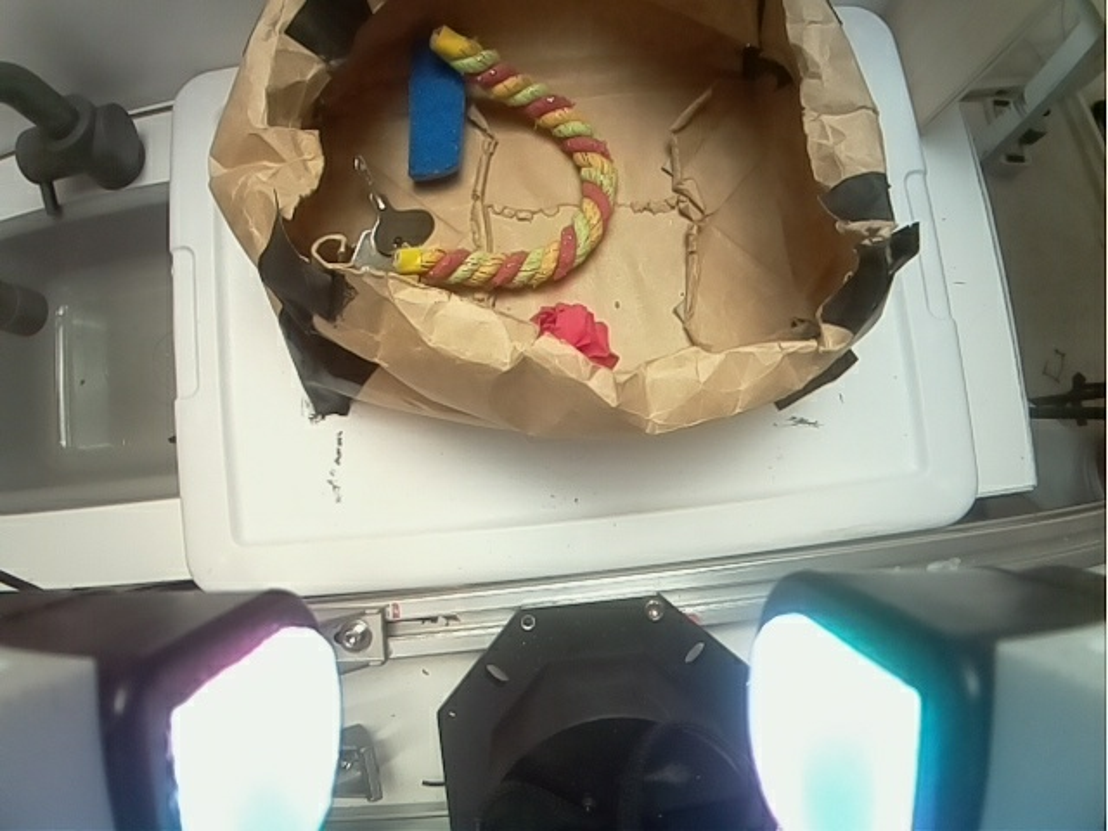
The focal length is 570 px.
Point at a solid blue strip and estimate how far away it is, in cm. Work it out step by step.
Pixel: (435, 113)
Edge pixels: (437, 57), (437, 180)
Apparent size = 180 - 57 = 123 px
Physical size ~ 6.4 cm
Distance from the camera = focal length * physical size / apparent size = 570 * 6.4 / 123 = 29.7 cm
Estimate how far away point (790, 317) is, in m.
0.301
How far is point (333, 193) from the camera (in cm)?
30.4
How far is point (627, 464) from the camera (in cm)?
30.8
